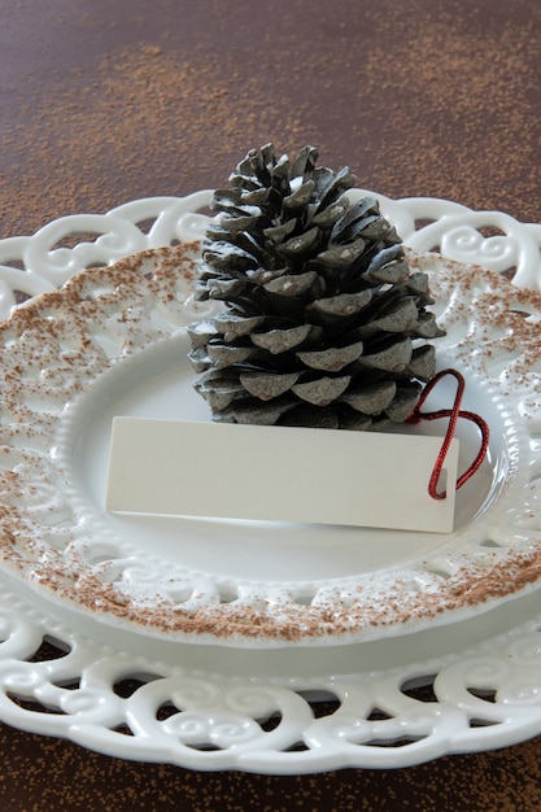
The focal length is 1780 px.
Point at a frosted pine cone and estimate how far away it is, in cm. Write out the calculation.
Pixel: (308, 302)
Edge pixels: (256, 149), (349, 427)
Apparent size = sqrt((349 - 256)^2 + (427 - 149)^2) = 293 px
True size: about 8.9 cm
Depth = focal length * true size / apparent size = 1780 * 8.9 / 293 = 54.1 cm
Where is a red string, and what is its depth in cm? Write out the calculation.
Pixel: (450, 429)
Edge pixels: (444, 370), (457, 489)
Apparent size = sqrt((457 - 444)^2 + (489 - 370)^2) = 120 px
True size: about 3.7 cm
Depth = focal length * true size / apparent size = 1780 * 3.7 / 120 = 54.9 cm
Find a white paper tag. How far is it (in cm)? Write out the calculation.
Pixel: (279, 475)
Edge pixels: (110, 462), (453, 485)
Apparent size = sqrt((453 - 110)^2 + (485 - 462)^2) = 344 px
True size: about 10.3 cm
Depth = focal length * true size / apparent size = 1780 * 10.3 / 344 = 53.3 cm
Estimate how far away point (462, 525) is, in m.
0.53
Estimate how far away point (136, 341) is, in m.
0.60
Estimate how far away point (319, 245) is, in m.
0.54
